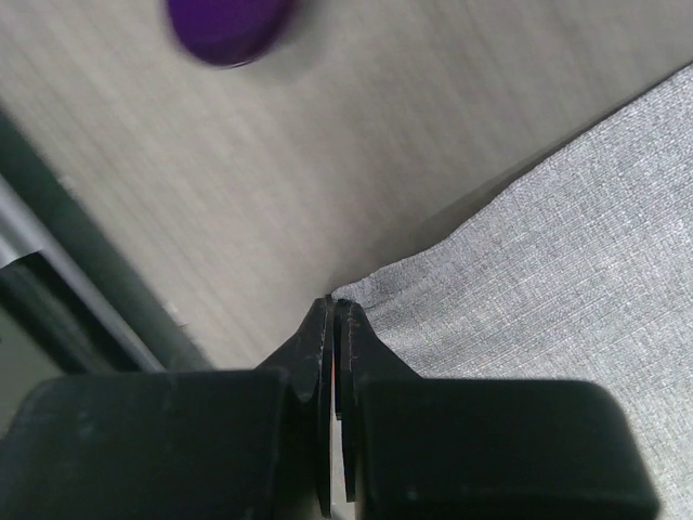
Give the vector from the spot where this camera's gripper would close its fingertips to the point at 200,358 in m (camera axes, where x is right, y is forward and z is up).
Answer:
(-0.056, 0.021, -0.022)

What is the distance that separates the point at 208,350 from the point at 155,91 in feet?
0.315

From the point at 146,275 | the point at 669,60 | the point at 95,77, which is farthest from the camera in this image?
the point at 146,275

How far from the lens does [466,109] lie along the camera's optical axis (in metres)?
0.125

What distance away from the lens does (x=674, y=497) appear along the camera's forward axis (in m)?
0.166

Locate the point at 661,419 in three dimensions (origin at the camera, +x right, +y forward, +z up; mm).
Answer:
(115, 154, -59)

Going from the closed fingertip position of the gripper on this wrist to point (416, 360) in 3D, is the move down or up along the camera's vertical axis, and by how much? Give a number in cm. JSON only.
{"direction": "down", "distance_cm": 1.9}

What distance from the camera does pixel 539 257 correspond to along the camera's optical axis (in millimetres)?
138

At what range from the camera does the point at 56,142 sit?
144mm

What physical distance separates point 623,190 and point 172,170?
14.4cm

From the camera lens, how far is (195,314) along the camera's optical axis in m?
0.163

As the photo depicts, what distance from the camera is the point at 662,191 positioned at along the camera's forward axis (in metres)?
0.126

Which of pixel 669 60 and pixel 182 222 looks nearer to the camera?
pixel 669 60

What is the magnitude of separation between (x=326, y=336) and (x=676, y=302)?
0.117m

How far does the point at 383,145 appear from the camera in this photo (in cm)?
13.2

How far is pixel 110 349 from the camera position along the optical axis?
0.172 m

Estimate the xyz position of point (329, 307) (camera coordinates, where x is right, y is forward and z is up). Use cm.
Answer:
(-0.6, 13.3, -1.5)

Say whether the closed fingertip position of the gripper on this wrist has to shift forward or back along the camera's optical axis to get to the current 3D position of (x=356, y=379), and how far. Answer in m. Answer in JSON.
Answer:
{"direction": "back", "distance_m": 0.072}

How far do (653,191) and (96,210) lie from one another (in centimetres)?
18.4

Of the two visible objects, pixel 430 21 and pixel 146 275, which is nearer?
pixel 430 21

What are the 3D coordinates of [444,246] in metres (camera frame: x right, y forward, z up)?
(0.032, 0.140, 0.004)

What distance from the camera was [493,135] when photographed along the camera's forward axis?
0.415 feet

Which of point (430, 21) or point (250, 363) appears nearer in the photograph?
point (430, 21)

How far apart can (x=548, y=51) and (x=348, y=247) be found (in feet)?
0.271

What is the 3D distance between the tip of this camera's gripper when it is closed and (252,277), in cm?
3.4

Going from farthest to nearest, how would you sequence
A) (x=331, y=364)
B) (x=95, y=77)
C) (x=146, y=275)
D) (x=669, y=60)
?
(x=146, y=275)
(x=95, y=77)
(x=669, y=60)
(x=331, y=364)

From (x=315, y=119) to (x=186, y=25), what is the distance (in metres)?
0.043
